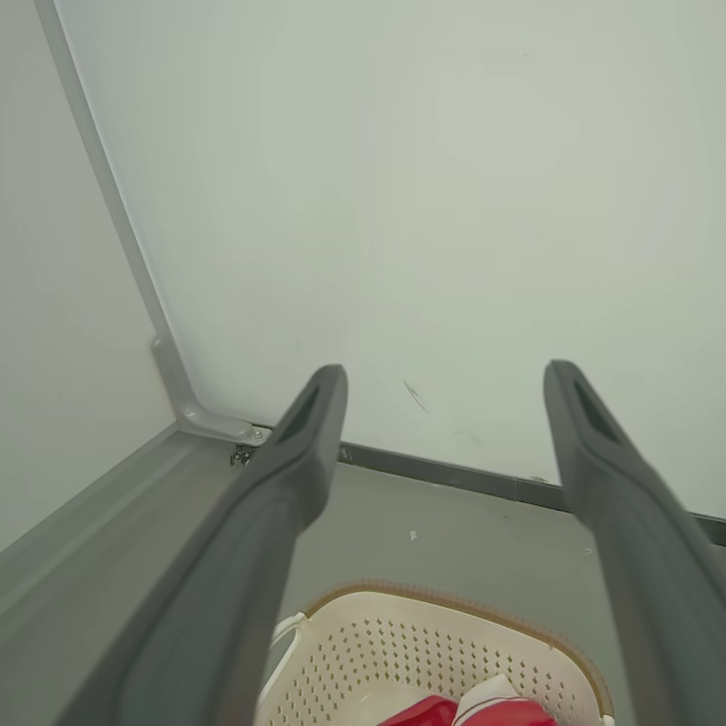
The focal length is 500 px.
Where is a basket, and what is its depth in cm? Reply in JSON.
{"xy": [398, 643], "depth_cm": 51.6}
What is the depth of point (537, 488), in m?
0.743
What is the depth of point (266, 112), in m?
0.621
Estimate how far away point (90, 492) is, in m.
0.796
